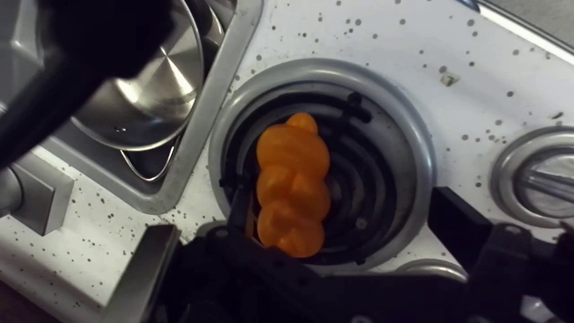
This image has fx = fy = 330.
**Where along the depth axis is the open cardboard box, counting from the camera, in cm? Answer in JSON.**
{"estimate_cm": null}

**Taking the stove at column 325, row 69 as the closer one, how much farther is pixel column 103, row 108, in cm? Answer in JSON.**
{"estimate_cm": 6}

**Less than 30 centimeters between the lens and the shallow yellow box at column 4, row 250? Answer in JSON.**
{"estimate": null}

**How far do you reckon the yellow toy at column 293, row 183 is from pixel column 328, row 124, in cm? Answer in JSON.**
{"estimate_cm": 4}

